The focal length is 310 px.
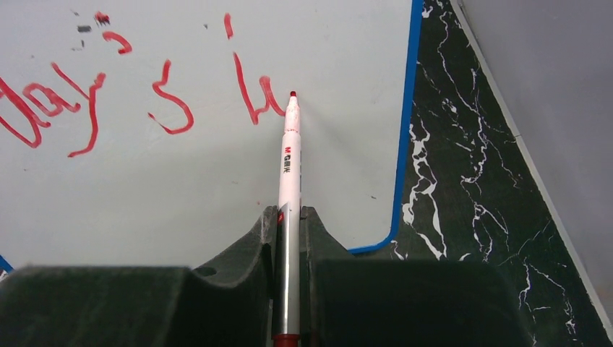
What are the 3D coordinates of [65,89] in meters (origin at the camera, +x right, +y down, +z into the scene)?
(-0.124, -0.045, 0.159)

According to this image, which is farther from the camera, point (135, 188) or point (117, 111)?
point (135, 188)

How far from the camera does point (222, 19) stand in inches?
5.92

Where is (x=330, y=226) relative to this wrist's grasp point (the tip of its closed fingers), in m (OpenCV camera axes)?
(0.026, 0.021, 0.094)

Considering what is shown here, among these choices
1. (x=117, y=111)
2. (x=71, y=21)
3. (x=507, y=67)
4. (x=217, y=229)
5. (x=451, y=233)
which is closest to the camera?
(x=71, y=21)

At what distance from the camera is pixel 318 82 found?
0.573ft

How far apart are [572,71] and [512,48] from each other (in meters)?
0.080

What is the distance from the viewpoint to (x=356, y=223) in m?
0.245

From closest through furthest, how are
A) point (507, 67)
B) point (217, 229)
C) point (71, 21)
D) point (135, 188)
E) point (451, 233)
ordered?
1. point (71, 21)
2. point (135, 188)
3. point (217, 229)
4. point (451, 233)
5. point (507, 67)

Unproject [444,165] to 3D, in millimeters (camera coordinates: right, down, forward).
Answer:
(142, -11, 320)

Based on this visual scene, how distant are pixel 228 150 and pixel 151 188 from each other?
0.058 m

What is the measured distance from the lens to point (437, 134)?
33.1 cm

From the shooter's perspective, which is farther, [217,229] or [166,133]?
[217,229]

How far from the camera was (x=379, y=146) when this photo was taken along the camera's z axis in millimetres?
206

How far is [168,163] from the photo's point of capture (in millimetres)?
192

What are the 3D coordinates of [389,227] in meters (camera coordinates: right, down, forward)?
(0.067, 0.041, 0.254)

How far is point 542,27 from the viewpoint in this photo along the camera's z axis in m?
0.318

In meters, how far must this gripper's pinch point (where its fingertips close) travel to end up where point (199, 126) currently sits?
0.078

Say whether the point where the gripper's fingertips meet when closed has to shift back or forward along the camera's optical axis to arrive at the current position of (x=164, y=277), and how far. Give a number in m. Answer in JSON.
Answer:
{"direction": "back", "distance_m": 0.116}

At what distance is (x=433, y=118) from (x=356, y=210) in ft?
0.546

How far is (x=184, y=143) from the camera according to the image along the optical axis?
7.30 inches

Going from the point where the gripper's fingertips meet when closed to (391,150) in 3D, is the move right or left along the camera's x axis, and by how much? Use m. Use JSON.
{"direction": "right", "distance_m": 0.064}

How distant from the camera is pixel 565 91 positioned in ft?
1.006

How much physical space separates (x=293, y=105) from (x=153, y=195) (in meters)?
0.110

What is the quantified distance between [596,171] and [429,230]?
0.543ft

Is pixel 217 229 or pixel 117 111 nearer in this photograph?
pixel 117 111

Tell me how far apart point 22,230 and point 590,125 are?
469mm
